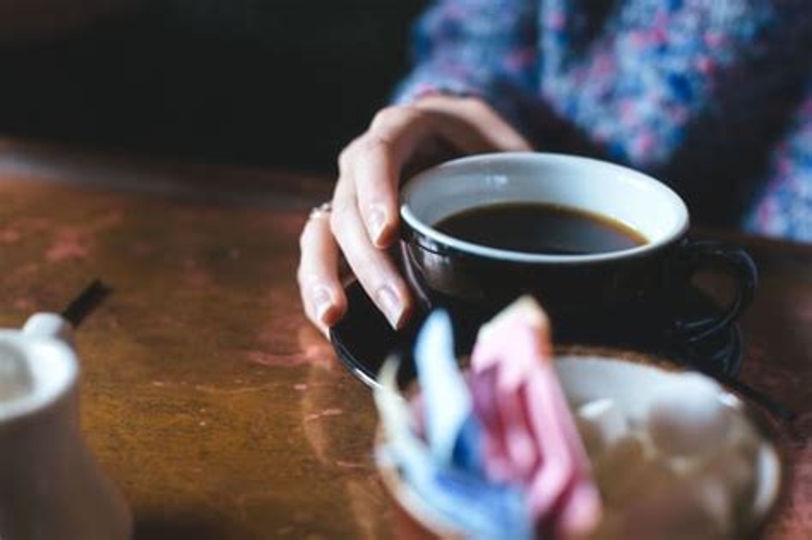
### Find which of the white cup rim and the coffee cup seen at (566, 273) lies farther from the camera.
the white cup rim

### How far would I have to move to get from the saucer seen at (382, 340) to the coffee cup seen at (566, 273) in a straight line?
9.0 centimeters

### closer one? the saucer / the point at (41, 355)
the point at (41, 355)

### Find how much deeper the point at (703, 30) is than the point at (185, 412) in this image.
25.5 centimeters

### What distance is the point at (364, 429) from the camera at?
55.5 centimeters

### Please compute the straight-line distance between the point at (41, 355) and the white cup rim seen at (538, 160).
22.1 centimeters

